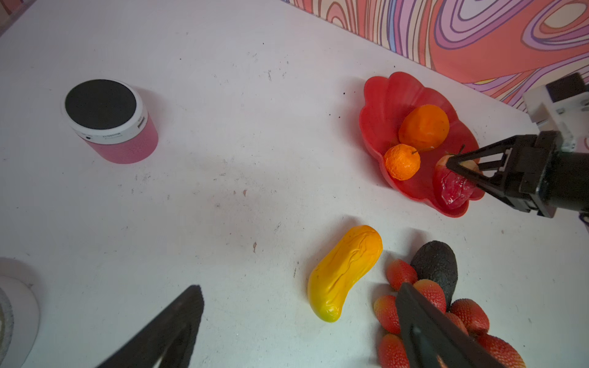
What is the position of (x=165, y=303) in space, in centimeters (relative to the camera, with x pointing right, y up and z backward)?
(-12.5, -11.0, -19.8)

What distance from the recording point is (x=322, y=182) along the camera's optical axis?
0.304m

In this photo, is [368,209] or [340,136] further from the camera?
[340,136]

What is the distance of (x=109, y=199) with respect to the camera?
0.699 feet

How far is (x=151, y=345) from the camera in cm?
6.2

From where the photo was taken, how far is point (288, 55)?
1.252 ft

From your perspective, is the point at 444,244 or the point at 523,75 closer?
the point at 444,244

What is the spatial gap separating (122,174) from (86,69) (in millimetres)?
143

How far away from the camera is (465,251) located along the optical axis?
345 millimetres

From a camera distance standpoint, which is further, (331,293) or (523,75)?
(523,75)

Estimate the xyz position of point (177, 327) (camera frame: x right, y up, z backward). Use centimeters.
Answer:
(-4.3, -5.0, -7.5)

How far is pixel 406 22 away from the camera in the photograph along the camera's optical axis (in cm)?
48.9

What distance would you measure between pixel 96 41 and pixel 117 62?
0.039 meters

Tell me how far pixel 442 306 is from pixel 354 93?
342mm

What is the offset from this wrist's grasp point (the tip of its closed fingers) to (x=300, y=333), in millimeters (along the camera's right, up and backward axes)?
(6, -105, -131)

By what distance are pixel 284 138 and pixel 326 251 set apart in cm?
16.2

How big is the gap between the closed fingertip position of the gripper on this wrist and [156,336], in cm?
5.2

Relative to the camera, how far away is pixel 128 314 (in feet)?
0.612

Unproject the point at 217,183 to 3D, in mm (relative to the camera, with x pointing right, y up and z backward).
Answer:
(-97, -2, -255)

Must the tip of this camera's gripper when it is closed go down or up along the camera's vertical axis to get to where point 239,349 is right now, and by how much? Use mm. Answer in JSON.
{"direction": "down", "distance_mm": 104}

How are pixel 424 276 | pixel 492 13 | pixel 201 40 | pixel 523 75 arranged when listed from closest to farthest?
1. pixel 424 276
2. pixel 201 40
3. pixel 492 13
4. pixel 523 75

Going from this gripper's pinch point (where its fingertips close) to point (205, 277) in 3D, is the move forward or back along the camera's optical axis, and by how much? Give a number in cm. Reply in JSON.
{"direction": "forward", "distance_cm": 12.1}

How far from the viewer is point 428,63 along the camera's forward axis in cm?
56.4

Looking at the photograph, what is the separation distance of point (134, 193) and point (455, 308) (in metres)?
0.389

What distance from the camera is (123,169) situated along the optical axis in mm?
227

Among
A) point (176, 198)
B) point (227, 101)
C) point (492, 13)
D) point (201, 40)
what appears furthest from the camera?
point (492, 13)

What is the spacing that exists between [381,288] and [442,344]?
0.768 feet
